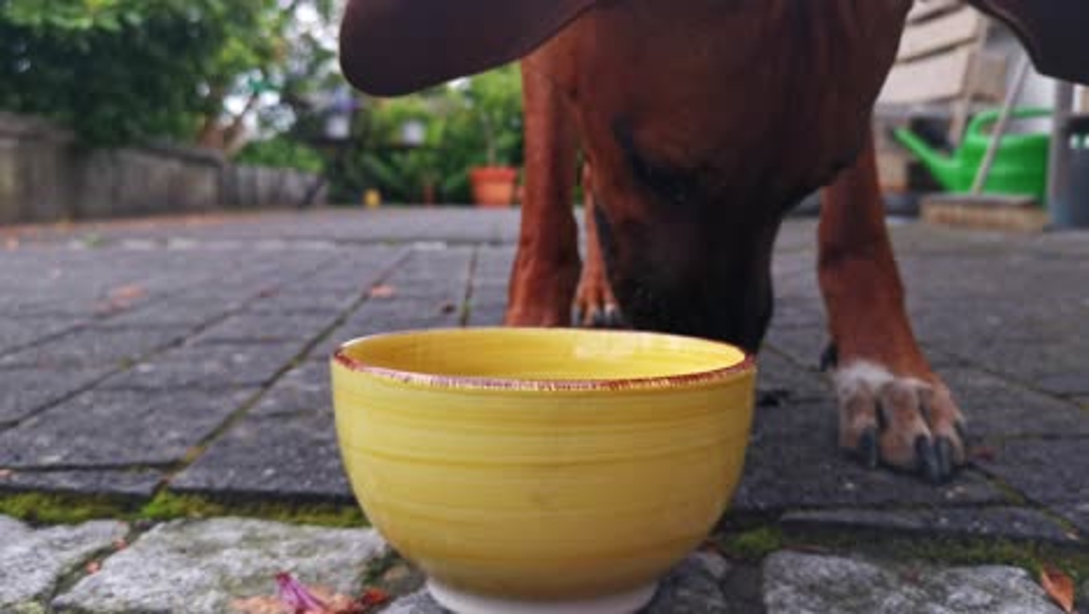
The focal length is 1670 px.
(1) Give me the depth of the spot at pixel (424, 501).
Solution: 0.553 meters
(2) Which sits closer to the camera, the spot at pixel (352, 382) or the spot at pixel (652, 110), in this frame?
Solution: the spot at pixel (352, 382)
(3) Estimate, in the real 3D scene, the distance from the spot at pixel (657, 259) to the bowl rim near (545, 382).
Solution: 0.197 meters
